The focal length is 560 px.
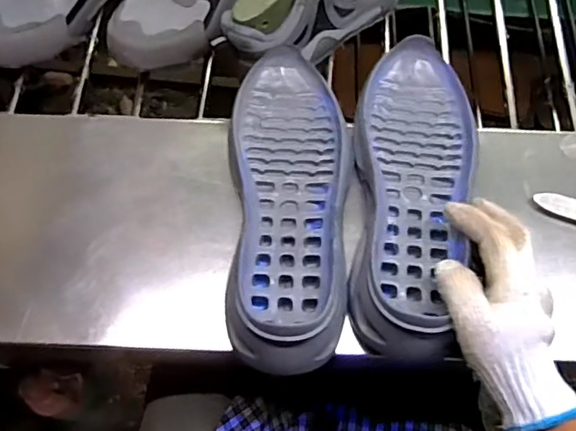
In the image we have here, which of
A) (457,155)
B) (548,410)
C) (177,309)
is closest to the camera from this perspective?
(548,410)

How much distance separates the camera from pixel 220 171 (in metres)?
0.553

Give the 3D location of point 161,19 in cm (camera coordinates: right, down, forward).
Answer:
(-13.5, -21.0, 59.7)

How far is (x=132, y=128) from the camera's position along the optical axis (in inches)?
22.79

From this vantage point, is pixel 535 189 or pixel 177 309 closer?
pixel 177 309

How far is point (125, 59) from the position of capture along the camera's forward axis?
1.938 feet

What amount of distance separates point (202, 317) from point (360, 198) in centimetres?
18.9

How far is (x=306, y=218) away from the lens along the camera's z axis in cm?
51.3

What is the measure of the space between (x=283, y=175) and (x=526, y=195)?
0.239 m

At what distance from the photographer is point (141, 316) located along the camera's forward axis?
19.20 inches

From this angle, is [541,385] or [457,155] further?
[457,155]

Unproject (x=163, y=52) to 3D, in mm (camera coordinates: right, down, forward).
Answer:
(-133, -174, 595)

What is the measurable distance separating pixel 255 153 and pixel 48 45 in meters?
0.275

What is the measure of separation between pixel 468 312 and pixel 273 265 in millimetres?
165

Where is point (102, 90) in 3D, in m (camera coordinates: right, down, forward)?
(-0.304, -0.206, 0.913)

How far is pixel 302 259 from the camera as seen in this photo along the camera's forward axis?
49.0 centimetres

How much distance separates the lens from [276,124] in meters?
0.560

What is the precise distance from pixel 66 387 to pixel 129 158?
604 millimetres

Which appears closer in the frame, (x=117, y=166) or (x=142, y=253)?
(x=142, y=253)

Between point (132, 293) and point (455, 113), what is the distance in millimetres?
357

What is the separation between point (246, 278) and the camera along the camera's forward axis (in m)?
0.475

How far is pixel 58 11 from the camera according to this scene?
0.608 meters

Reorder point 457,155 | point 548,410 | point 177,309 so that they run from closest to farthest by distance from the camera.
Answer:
point 548,410
point 177,309
point 457,155
